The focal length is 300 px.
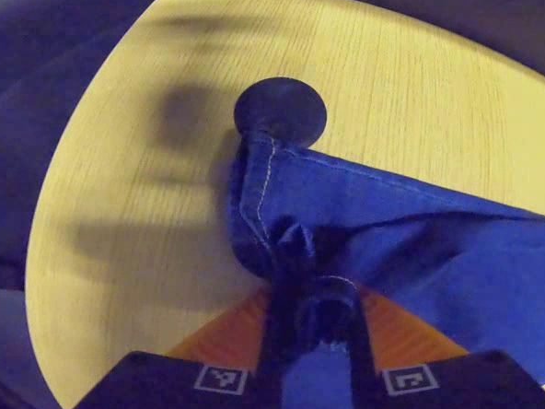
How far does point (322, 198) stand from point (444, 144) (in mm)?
104

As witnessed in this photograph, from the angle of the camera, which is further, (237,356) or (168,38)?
(168,38)

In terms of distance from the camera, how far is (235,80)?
17.8cm

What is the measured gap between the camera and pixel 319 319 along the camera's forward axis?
0.129 metres

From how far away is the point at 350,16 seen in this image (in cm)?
18.5

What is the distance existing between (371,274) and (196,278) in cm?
9.9

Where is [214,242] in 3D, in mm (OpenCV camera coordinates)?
(-33, 25, 167)

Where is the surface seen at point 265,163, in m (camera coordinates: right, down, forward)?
(-0.004, -0.026, 0.164)

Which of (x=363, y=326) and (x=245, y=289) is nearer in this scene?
(x=363, y=326)

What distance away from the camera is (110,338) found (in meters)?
0.157

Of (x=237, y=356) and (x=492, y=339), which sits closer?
(x=237, y=356)

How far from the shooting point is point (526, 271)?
0.147m

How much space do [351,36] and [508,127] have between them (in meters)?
0.161

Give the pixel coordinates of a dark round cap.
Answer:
[279, 110]

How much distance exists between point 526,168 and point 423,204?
0.128 metres

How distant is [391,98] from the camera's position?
0.593 feet

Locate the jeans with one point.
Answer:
(444, 262)

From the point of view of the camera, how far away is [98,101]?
176mm

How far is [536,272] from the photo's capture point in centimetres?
14.7
